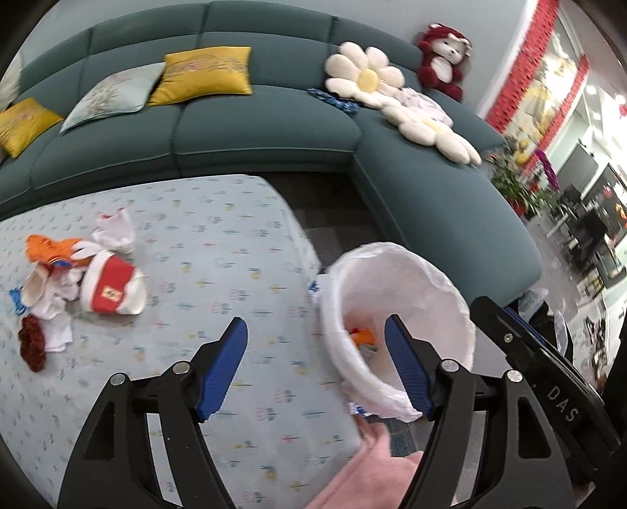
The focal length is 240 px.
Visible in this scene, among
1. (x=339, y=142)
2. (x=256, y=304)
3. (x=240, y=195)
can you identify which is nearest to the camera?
(x=256, y=304)

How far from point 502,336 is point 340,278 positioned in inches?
8.54

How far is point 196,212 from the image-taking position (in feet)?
1.16

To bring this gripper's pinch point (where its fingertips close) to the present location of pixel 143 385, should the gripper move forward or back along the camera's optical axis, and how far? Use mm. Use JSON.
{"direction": "back", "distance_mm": 65}

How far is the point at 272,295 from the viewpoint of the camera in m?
0.30

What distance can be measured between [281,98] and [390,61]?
0.90m

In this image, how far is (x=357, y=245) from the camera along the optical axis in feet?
3.32

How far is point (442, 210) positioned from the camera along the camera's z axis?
0.61 metres

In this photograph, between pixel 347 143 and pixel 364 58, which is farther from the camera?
pixel 364 58

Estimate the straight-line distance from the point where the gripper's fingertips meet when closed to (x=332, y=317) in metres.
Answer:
0.14

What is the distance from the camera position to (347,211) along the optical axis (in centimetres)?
112.1

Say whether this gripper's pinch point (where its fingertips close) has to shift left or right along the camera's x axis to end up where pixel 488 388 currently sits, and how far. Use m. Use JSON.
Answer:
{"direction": "right", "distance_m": 0.067}

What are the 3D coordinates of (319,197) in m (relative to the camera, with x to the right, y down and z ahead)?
(0.026, -0.274, 1.132)

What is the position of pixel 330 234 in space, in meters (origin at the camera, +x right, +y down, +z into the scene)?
(0.067, -0.085, 1.009)

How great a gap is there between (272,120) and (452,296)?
0.75 m

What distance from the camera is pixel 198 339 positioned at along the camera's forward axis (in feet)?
0.80

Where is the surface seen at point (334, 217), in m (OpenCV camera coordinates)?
(0.088, -0.167, 1.077)

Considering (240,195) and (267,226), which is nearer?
(267,226)

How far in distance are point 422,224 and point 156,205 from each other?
623 mm

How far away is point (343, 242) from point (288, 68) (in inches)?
36.89

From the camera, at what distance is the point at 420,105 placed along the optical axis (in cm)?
110.4

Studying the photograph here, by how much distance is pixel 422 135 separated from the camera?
0.78 meters

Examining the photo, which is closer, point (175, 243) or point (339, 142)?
point (175, 243)

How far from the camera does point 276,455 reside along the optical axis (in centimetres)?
18.6

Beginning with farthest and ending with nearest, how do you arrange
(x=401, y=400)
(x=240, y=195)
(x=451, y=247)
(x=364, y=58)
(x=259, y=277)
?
(x=364, y=58) → (x=451, y=247) → (x=240, y=195) → (x=259, y=277) → (x=401, y=400)

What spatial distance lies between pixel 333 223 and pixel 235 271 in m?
0.78

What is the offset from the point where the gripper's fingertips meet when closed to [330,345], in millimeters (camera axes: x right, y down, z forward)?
(18, 65, 122)
